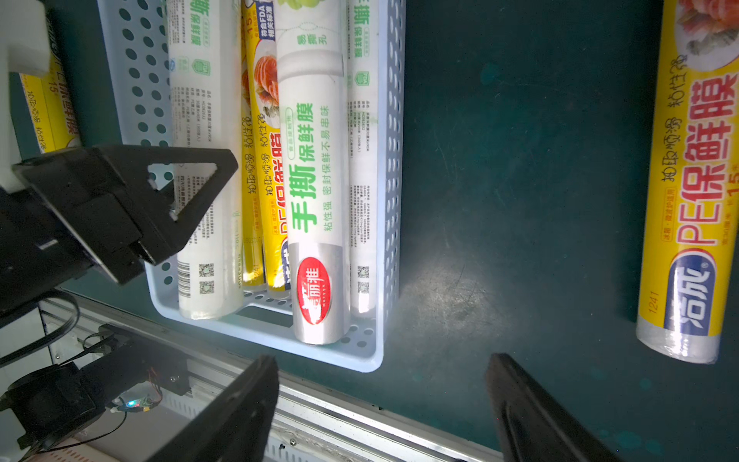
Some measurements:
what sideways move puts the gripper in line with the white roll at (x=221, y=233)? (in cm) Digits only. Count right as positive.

-13.7

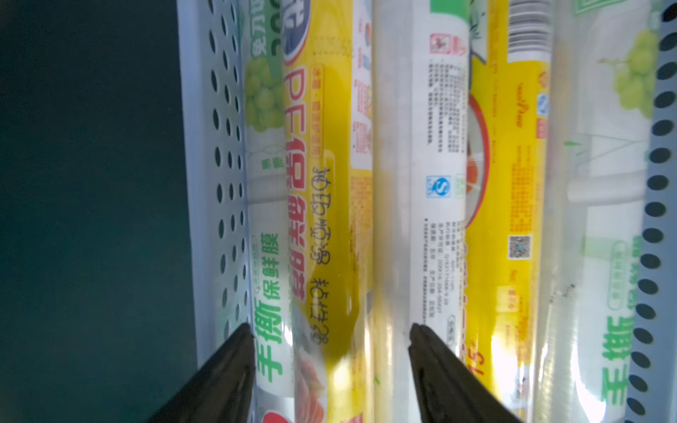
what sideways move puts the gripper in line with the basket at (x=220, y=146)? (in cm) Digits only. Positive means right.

-5.2

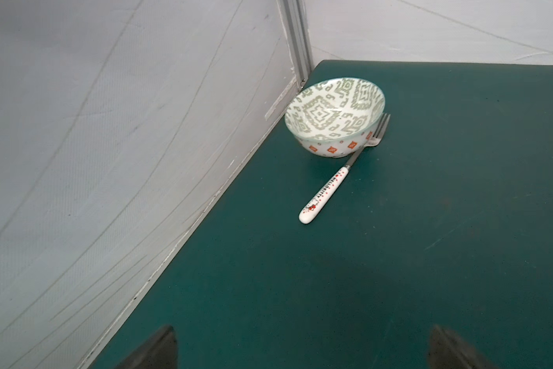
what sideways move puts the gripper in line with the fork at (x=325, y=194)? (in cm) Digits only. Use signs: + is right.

2.0

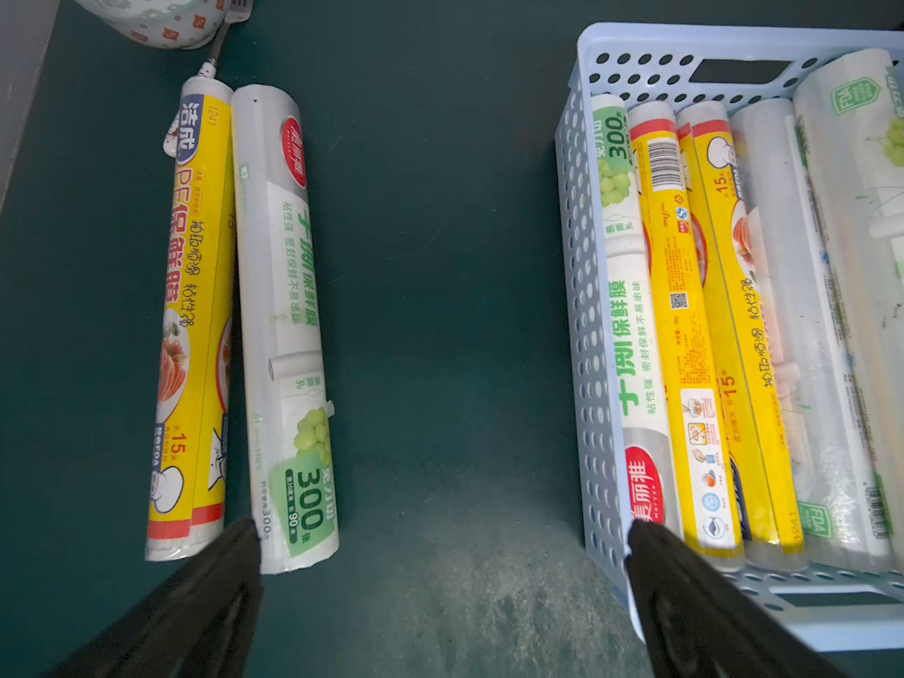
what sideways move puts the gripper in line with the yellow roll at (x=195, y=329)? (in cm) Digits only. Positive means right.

-16.3

